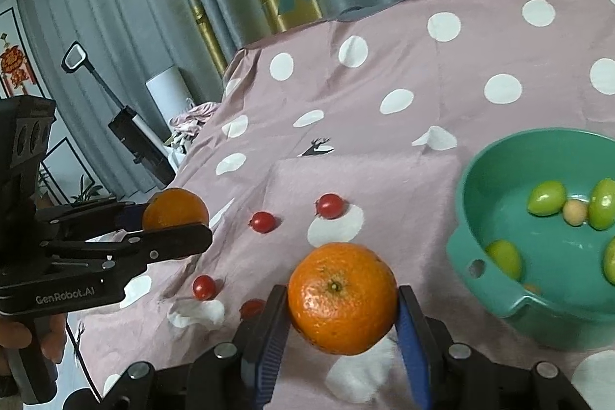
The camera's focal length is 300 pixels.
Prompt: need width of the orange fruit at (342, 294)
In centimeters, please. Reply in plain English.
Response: A grasp on the orange fruit at (342, 294) requires a jaw opening of about 4 cm.

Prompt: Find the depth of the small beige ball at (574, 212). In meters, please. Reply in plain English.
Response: The small beige ball at (574, 212) is at a depth of 0.22 m.

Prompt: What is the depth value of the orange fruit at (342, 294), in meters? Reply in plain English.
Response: Along the camera's viewing axis, the orange fruit at (342, 294) is 0.10 m out.

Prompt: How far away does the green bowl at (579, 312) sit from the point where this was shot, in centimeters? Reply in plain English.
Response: The distance between the lens and the green bowl at (579, 312) is 11 cm.

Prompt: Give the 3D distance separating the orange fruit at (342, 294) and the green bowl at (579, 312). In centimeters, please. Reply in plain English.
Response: The estimated distance from the green bowl at (579, 312) to the orange fruit at (342, 294) is 12 cm.

